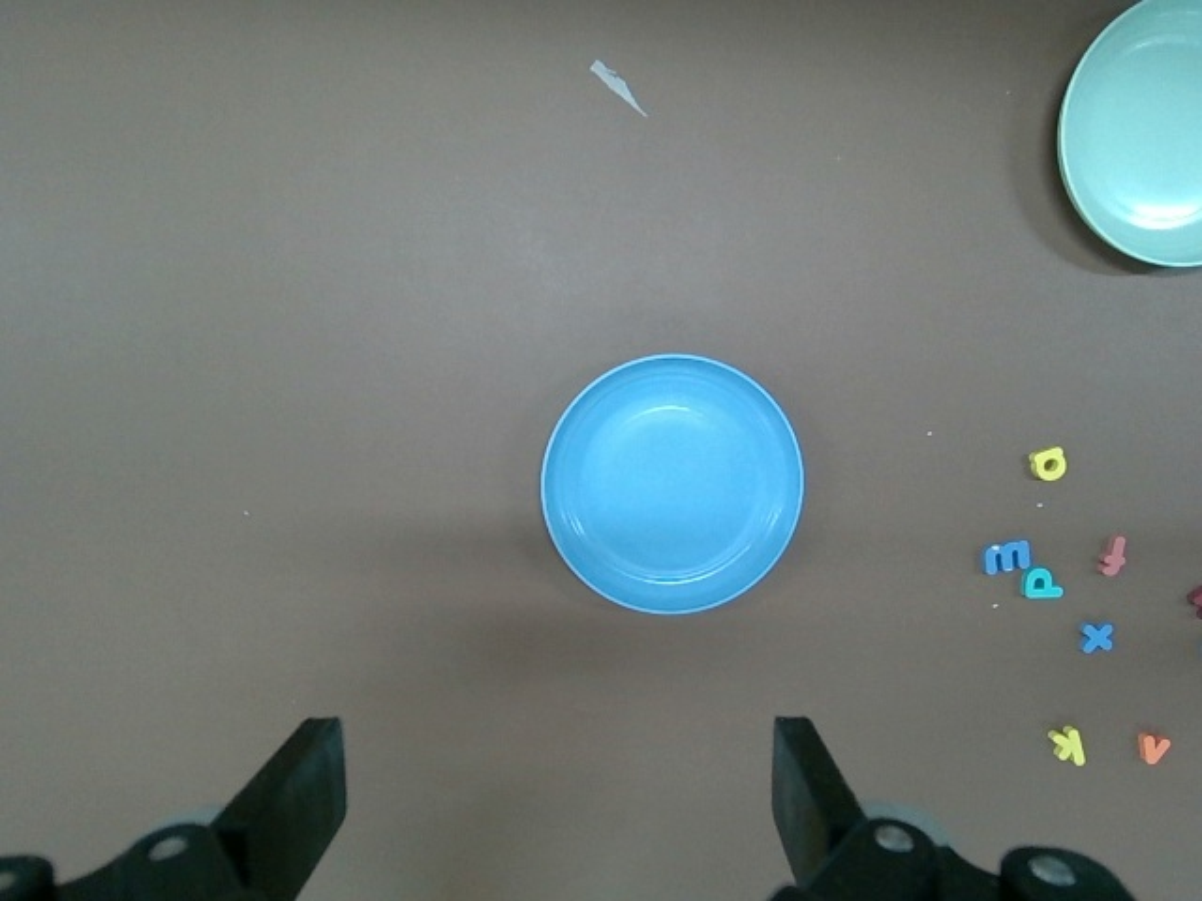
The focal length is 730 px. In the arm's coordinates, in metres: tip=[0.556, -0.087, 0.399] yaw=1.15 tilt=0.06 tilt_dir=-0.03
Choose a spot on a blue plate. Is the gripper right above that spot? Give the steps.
Blue plate: at (673, 477)
Spot straight below the gripper: (582, 467)
Gap right in the image: about 0.069 m
Gap up in the image: about -0.011 m
Image right, in the arm's axes = (cos(yaw), sin(yaw)) = (cos(1.15), sin(1.15)) = (0.408, 0.913)
Image up, in the arm's axes = (-sin(yaw), cos(yaw)) = (-0.913, 0.408)
Move = gap right * image right + gap up * image up = 0.069 * (0.408, 0.913) + (-0.011) * (-0.913, 0.408) = (0.038, 0.059) m
Goal = tip + move = (0.556, -0.087) + (0.038, 0.059) = (0.594, -0.028) m
Distance to move = sqrt(0.038^2 + 0.059^2) = 0.070 m
Lined up (within 0.02 m)? 0.070 >= 0.02, so no
